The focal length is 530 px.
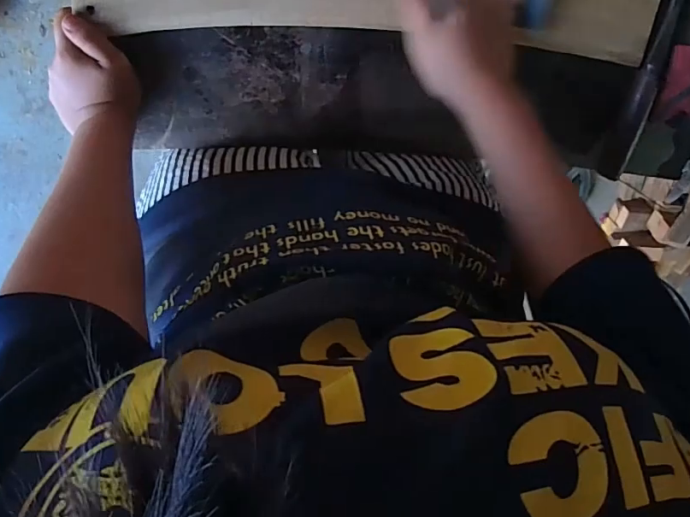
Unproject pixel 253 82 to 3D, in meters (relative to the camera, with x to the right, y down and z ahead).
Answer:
(-0.079, -0.152, 0.433)

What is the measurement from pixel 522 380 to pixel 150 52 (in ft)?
1.268

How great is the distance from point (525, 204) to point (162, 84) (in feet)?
1.026

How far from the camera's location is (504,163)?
0.357 metres

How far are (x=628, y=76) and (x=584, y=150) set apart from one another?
0.096 meters

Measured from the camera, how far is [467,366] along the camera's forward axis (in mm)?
176

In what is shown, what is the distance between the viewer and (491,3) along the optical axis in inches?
14.80

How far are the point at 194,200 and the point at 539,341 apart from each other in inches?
11.76

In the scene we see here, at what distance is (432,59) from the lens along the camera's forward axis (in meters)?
0.365

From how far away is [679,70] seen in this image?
0.438 m

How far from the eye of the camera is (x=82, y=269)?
0.834 feet

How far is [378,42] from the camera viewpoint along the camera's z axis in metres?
0.428

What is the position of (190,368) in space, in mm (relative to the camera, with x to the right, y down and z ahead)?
(-50, 36, 165)

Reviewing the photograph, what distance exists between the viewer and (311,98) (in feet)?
1.476

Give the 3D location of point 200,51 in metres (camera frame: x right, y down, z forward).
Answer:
(-0.121, -0.174, 0.406)

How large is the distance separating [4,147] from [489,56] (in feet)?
4.384

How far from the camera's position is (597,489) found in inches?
5.90
